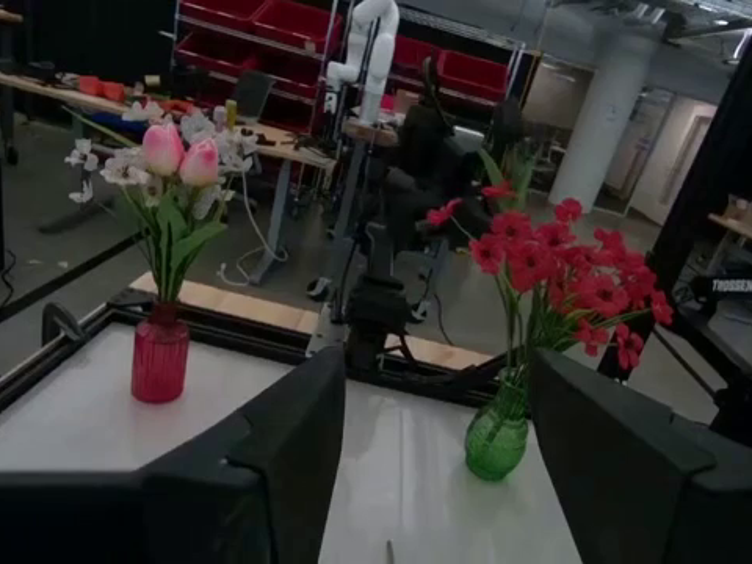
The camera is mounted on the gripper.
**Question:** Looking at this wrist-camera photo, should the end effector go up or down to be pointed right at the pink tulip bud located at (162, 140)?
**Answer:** Up.

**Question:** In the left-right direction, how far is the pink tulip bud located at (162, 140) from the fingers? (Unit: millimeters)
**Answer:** Left by 218 mm.

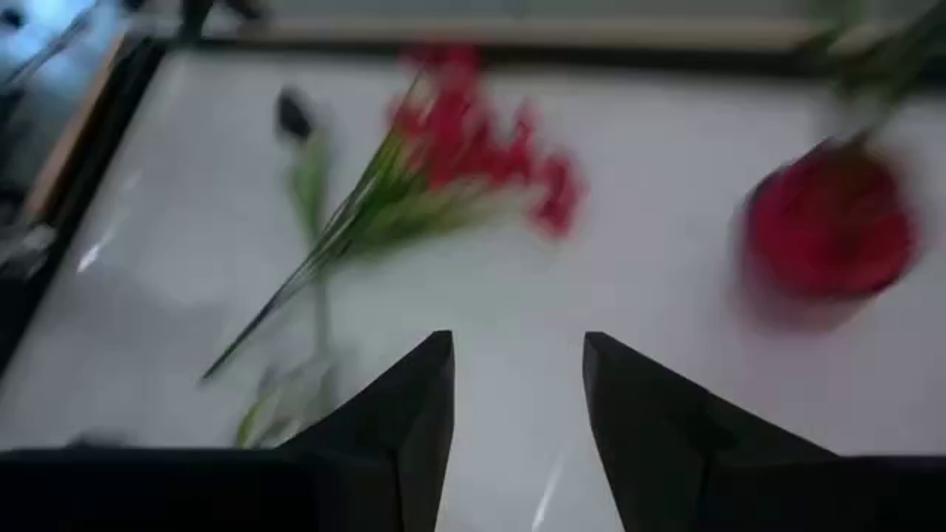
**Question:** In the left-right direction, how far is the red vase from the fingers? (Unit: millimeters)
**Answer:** Right by 125 mm.

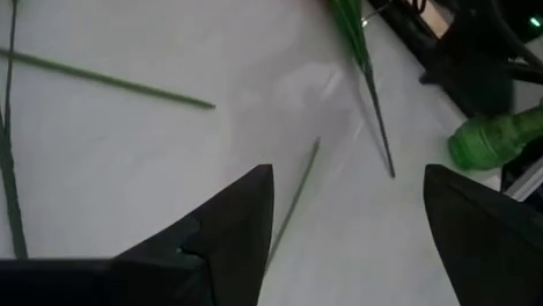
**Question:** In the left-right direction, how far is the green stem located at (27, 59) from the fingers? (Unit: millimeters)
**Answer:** Left by 202 mm.

